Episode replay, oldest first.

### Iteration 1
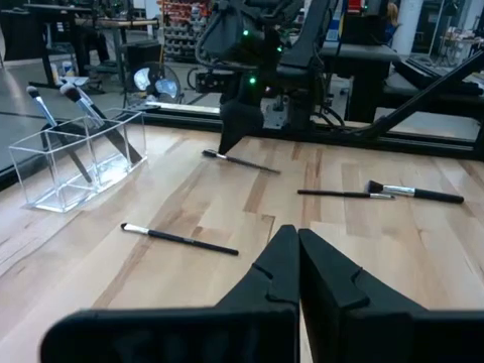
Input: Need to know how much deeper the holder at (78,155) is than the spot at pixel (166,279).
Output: 128 mm

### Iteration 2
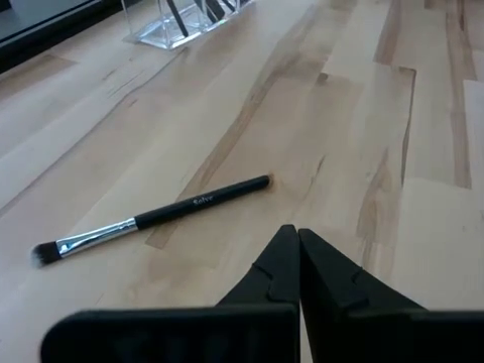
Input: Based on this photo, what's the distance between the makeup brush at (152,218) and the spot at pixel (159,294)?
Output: 46 mm
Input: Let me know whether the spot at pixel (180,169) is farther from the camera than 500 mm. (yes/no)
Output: no
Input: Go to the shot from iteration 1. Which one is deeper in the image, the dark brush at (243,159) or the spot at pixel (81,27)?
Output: the spot at pixel (81,27)
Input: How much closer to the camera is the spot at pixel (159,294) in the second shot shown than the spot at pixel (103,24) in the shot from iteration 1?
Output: 3592 mm

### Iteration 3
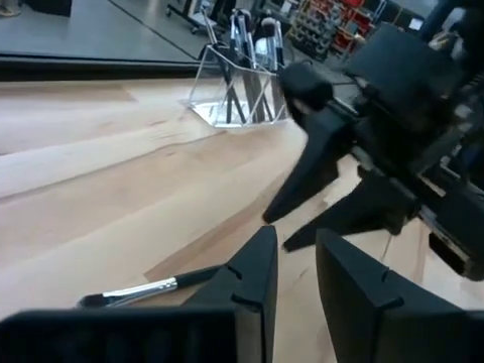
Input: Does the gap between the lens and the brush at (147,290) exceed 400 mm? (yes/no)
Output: no
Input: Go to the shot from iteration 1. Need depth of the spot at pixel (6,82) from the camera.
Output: 4023 mm
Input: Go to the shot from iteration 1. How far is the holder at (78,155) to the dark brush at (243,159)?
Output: 244 mm
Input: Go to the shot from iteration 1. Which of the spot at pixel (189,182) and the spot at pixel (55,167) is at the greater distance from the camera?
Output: the spot at pixel (189,182)
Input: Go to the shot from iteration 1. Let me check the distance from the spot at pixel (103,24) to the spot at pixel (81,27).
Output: 276 mm
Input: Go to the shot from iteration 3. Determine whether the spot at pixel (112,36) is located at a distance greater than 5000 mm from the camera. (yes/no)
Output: no
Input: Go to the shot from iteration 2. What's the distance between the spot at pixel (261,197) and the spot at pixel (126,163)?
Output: 96 mm
